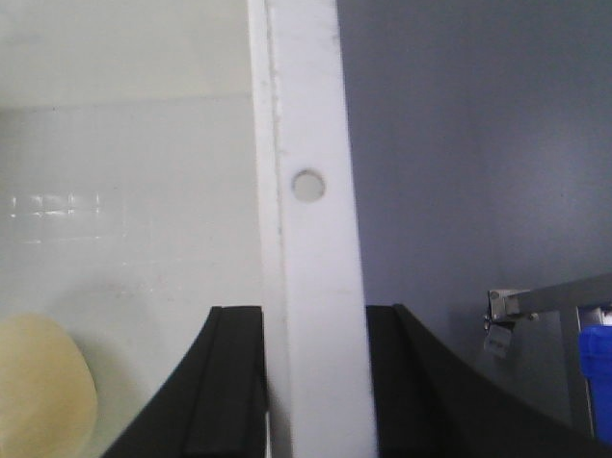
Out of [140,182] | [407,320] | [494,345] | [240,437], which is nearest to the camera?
[240,437]

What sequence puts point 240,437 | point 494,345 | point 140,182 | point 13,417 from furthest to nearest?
point 494,345 > point 140,182 > point 13,417 > point 240,437

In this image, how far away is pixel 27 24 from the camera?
0.238 m

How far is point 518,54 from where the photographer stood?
124.1 cm

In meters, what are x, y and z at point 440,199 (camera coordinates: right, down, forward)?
(0.331, -0.073, 1.172)

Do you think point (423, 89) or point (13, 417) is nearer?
point (13, 417)

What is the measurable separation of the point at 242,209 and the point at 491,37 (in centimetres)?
118.9

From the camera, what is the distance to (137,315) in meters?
0.303

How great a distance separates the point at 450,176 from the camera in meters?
1.183

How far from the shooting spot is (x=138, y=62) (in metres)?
0.278

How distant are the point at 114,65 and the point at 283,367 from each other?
25.4cm

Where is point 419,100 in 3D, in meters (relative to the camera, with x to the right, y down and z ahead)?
(0.291, -0.331, 1.216)

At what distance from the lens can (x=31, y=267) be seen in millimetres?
317

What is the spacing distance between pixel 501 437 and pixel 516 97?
1312 mm

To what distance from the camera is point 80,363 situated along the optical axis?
0.284 m

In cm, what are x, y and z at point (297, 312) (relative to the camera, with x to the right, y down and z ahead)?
(-0.1, 1.4, 8.1)

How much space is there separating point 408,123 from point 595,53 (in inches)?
20.15

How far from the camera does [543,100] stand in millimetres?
1211

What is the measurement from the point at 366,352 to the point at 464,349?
1108mm

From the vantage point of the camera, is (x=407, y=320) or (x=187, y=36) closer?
(x=407, y=320)

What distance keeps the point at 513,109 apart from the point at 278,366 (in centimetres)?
128.4

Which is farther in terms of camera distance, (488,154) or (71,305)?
(488,154)

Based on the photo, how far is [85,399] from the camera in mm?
276
